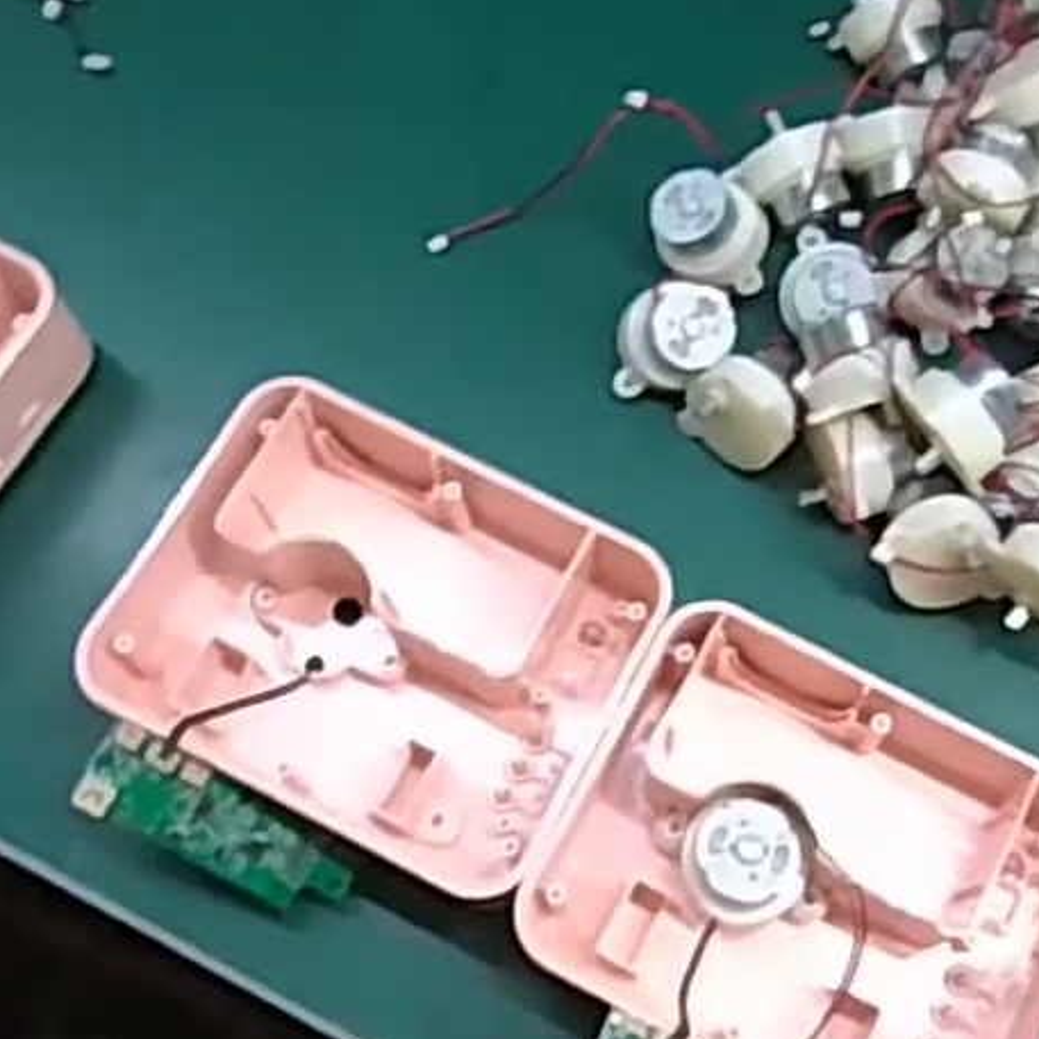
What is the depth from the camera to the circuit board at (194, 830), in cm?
38.4
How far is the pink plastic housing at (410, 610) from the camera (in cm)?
40.4
